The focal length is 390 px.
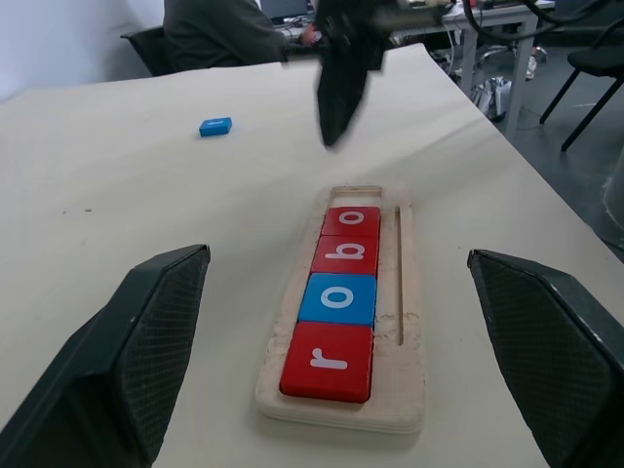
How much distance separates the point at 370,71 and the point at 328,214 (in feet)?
0.303

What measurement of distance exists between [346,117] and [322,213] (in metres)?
0.066

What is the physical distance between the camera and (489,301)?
0.092 metres

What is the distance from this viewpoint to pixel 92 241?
242mm

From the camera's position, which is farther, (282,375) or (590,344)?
(282,375)

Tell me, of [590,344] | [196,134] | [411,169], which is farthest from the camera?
[196,134]

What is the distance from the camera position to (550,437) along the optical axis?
0.069 metres

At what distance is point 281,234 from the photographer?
0.736 feet

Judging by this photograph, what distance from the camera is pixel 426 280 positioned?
0.176 meters

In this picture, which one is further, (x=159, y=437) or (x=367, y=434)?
(x=367, y=434)

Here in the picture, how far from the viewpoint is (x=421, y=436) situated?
118mm

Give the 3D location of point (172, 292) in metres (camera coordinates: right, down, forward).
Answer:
(-0.027, 0.011, 0.075)

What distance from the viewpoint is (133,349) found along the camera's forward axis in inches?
2.38

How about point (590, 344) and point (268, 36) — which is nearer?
point (590, 344)

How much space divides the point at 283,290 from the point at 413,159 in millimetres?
162

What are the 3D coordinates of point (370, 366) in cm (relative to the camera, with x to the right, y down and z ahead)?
(2.1, 4.5, 13.2)

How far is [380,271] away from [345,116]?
4.51 inches

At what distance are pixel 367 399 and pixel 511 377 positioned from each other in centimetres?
5.3

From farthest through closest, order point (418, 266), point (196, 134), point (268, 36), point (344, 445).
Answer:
1. point (268, 36)
2. point (196, 134)
3. point (418, 266)
4. point (344, 445)

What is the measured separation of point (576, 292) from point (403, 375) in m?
0.072

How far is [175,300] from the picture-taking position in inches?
3.05

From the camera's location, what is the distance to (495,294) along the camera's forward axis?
0.292 feet

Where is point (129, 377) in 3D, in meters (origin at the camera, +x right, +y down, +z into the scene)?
(-0.028, 0.022, 0.059)
